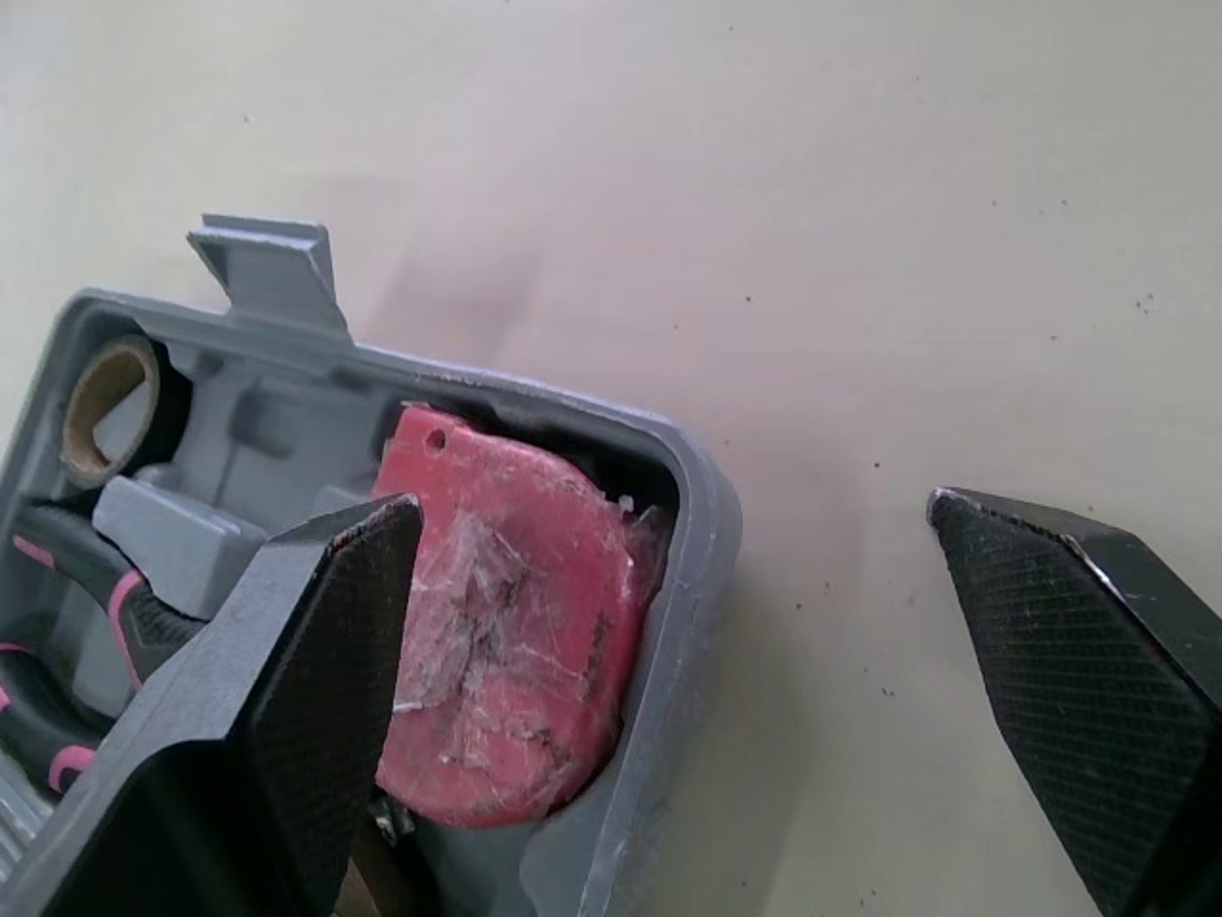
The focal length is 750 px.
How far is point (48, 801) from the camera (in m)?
0.16
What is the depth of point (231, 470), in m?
0.17
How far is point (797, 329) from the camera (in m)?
0.11
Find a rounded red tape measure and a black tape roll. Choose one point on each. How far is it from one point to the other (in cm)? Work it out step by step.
Rounded red tape measure: pixel (506, 631), depth ≈ 10.2 cm
Black tape roll: pixel (109, 398), depth ≈ 19.6 cm
Gap across the image ≈ 12.5 cm
Depth gap = 19.6 - 10.2 = 9.4 cm
Straight-line distance = √(gap across the image² + depth gap²) = √(12.5² + 9.4²) = 15.6 cm
